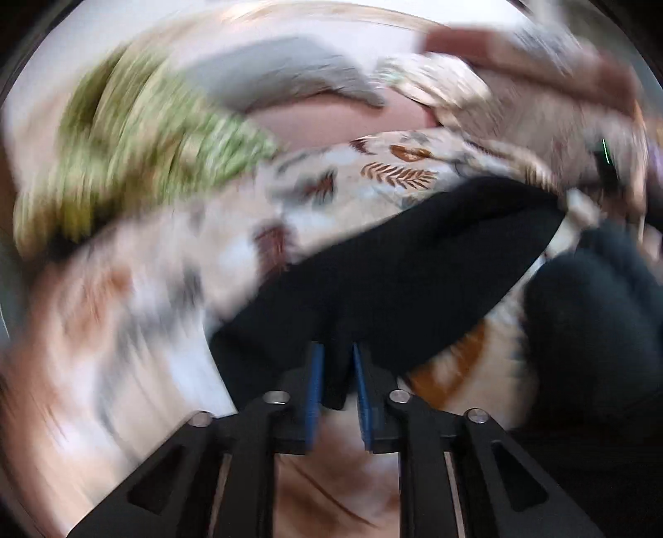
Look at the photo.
I'd like the distance from the camera to pixel (370, 429). [centimetres]
6.8 cm
Estimate the distance from the camera to pixel (280, 68). [centimetres]
49.4 cm
What's the z-distance of pixel (180, 391) from the camera? [centimetres]
17.7 cm
What is the distance between the camera and pixel (226, 179)? [centimetres]
47.0 cm
How far away from the viewer does pixel (296, 197) sit? [centimetres]
39.8 cm
What's the range from the camera to pixel (199, 366)? [centimetres]
19.3 cm
